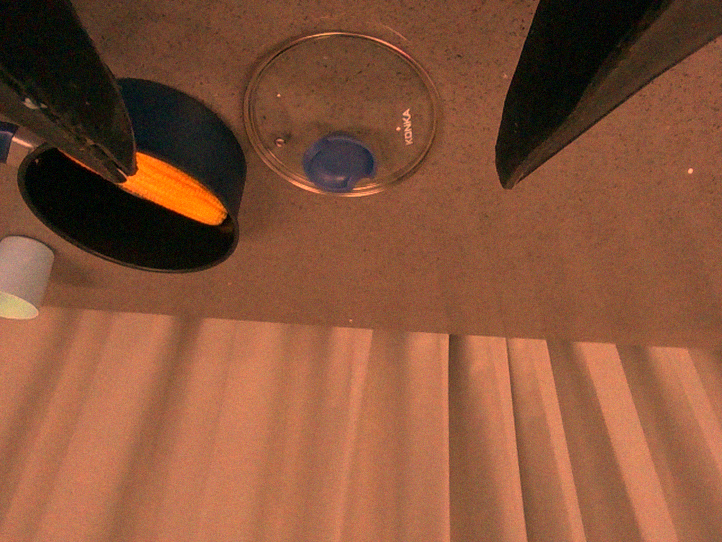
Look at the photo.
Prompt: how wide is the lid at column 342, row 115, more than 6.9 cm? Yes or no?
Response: Yes

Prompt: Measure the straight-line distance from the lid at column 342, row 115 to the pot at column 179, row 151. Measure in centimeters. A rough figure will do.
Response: 14 cm

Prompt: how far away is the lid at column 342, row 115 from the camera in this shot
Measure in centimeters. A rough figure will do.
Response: 38 cm

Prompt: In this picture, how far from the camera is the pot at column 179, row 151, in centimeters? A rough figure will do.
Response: 33 cm

